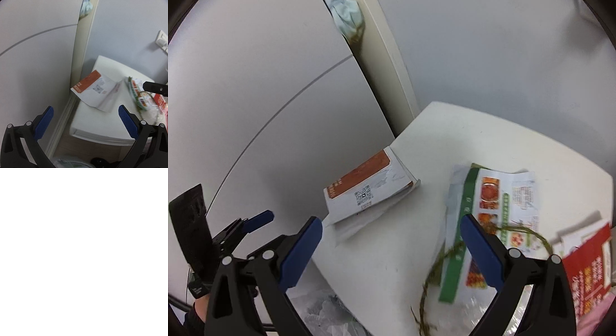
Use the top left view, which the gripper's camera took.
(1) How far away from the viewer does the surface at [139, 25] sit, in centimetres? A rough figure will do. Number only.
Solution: 23
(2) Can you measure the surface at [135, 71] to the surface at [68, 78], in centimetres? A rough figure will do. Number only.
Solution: 37
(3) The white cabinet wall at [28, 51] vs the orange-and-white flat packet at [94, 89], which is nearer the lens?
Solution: white cabinet wall
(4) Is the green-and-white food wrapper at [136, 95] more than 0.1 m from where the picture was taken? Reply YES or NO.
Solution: YES
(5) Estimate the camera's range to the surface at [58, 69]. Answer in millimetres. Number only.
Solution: 277
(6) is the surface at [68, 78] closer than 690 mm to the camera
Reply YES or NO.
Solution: YES
